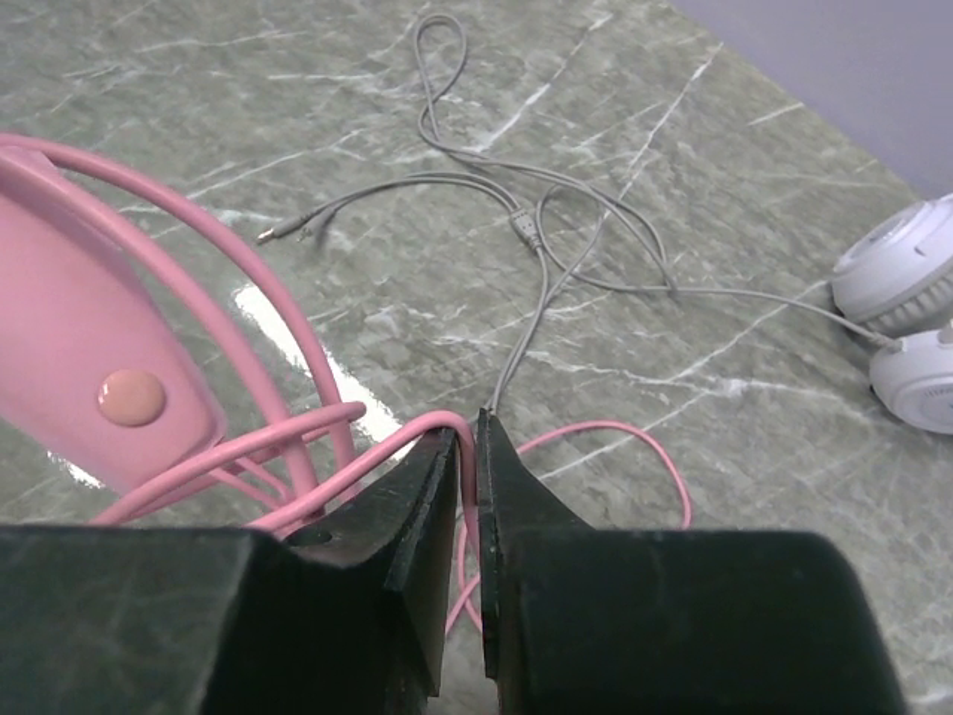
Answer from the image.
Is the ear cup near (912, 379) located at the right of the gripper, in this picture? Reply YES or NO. YES
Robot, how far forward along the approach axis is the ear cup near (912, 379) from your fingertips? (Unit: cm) 14.6 cm
